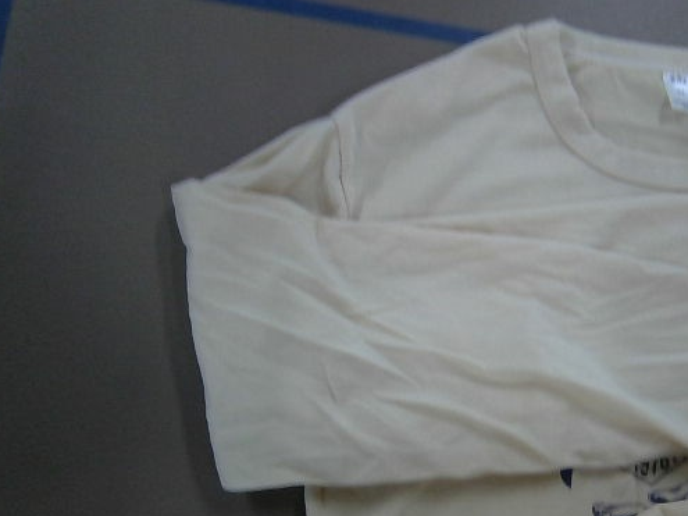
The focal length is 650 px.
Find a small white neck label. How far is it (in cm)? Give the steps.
Location: (680, 85)
Endpoints: (677, 72), (685, 112)
Span in the image = √((685 - 677)² + (112 - 72)²) = 41 px
Real span ≈ 2.4 cm
Depth = focal length × real span / span in the image = 650 × 2.4 / 41 = 38.0 cm
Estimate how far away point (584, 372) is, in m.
0.329
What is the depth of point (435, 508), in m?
0.311
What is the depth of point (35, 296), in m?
0.299
